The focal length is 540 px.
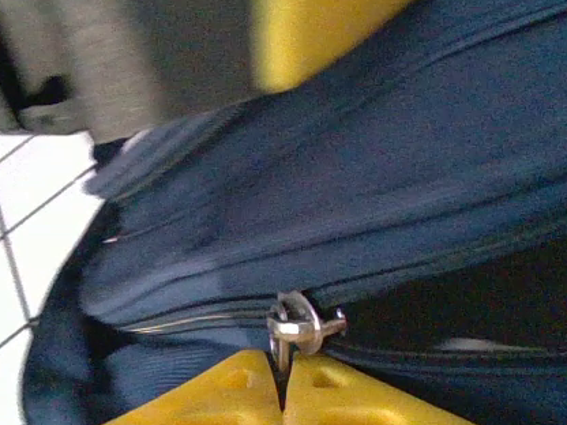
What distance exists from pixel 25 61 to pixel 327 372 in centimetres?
7.3

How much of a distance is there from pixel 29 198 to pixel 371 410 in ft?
1.423

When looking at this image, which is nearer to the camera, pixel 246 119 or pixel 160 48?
pixel 160 48

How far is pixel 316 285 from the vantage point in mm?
94

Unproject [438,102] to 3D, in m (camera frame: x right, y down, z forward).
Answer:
(0.025, -0.018, 0.087)

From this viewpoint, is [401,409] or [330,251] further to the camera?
[330,251]

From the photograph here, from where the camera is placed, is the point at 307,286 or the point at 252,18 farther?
the point at 307,286

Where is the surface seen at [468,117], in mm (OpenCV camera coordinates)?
(29, -15, 84)

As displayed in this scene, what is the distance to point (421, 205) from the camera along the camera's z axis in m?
0.084

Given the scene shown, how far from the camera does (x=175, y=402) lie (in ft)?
0.244

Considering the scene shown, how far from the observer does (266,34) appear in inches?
3.04

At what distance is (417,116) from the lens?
0.089m

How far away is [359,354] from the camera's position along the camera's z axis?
0.087 metres

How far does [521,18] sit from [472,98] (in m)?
0.014

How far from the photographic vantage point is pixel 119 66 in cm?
8.1

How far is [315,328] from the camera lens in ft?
0.284

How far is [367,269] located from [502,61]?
0.039m

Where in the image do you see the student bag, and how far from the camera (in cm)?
(487, 127), 8.1 cm
